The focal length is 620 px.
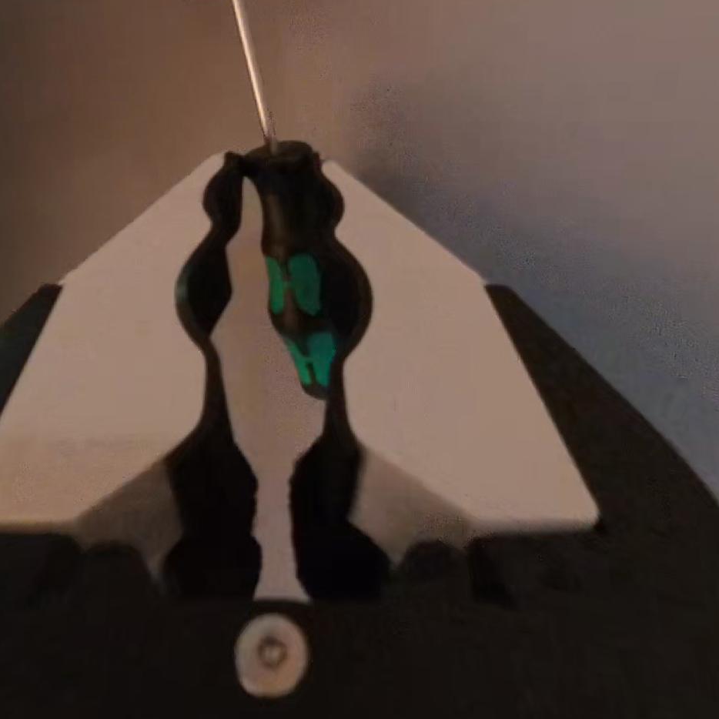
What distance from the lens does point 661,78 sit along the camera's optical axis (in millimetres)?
125

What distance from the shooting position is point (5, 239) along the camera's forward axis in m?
0.276

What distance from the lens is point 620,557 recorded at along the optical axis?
7.0 centimetres

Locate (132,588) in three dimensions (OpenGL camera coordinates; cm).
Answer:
(-2.2, -2.0, -6.1)

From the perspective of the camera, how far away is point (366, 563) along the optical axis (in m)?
0.190

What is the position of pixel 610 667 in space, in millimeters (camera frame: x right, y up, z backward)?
(19, -23, -59)

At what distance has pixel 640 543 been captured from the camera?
71 mm

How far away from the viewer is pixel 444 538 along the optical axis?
70 mm

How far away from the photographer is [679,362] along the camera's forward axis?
0.448 ft

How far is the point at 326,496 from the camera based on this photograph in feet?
0.633

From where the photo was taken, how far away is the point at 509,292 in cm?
9.7
